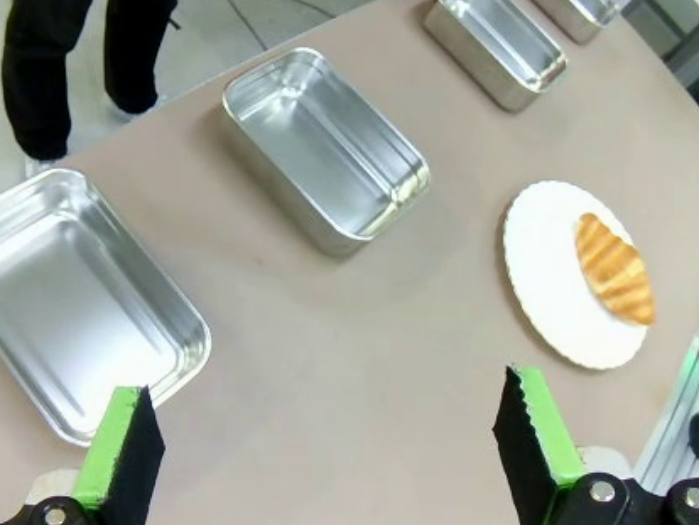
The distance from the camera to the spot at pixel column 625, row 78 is 90.2 centimetres.
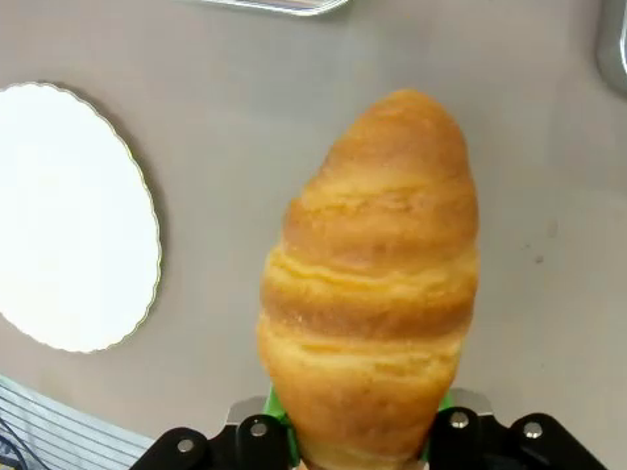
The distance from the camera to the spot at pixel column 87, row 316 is 35.3 centimetres.
